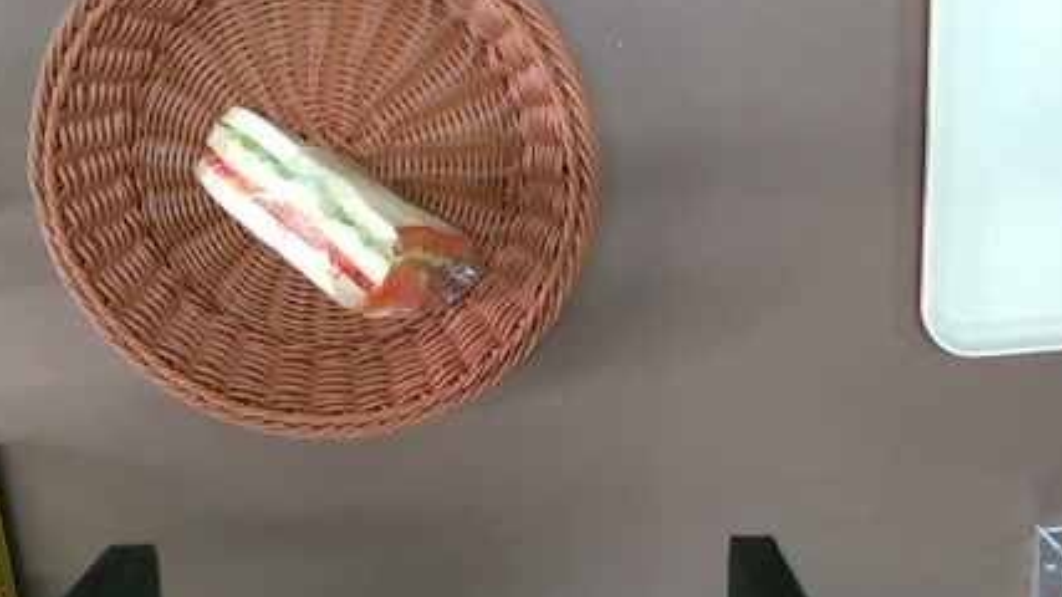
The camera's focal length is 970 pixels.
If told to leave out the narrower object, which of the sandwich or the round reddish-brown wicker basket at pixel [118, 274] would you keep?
The round reddish-brown wicker basket.
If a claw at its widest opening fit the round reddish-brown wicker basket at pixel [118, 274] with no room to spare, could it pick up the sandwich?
Yes.
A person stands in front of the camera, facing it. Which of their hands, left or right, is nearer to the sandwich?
Right.
